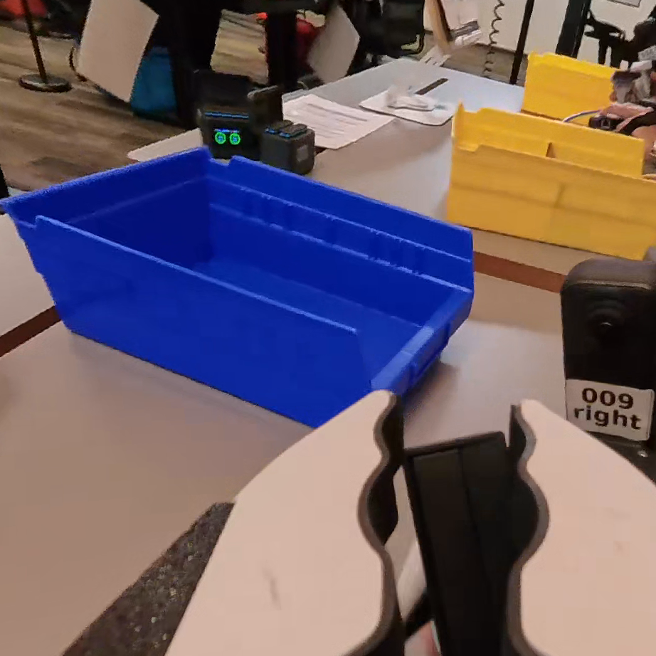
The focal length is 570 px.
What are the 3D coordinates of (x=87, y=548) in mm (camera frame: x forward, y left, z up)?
(342, 133, -130)

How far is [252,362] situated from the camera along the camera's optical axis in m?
0.432

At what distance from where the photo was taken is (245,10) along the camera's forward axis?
11.185ft

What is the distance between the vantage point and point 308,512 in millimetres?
90

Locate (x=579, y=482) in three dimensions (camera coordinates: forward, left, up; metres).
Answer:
(0.087, -0.042, -0.026)

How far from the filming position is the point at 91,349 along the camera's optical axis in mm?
516

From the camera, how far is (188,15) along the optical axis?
11.976 ft

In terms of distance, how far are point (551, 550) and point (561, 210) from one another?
2.352ft

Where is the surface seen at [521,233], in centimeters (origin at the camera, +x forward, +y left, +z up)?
(75.3, -25.6, 11.6)

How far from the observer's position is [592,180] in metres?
0.687

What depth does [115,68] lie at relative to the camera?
11.274ft

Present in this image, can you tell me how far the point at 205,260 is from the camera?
26.05 inches

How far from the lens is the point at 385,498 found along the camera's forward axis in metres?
0.099
